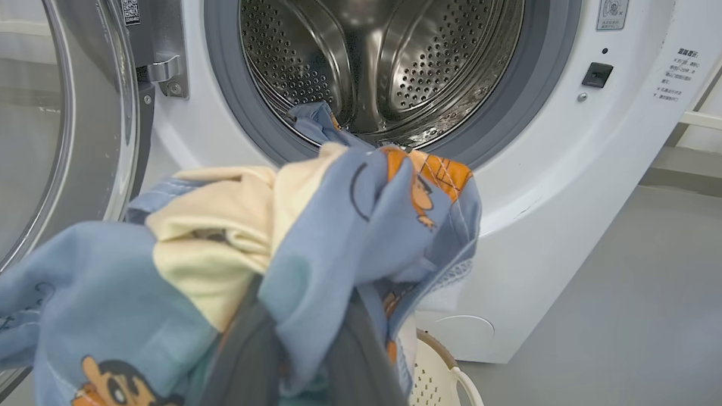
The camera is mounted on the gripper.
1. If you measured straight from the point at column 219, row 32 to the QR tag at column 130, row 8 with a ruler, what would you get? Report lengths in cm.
They're about 8.0 centimetres apart.
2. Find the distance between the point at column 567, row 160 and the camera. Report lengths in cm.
About 40.7 centimetres from the camera.
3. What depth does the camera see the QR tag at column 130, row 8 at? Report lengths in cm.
Around 23.5 centimetres.
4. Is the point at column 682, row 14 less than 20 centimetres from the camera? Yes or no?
No.
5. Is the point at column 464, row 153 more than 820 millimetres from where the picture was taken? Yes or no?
No.
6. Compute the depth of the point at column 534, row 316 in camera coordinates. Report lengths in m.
Estimated at 0.545 metres.
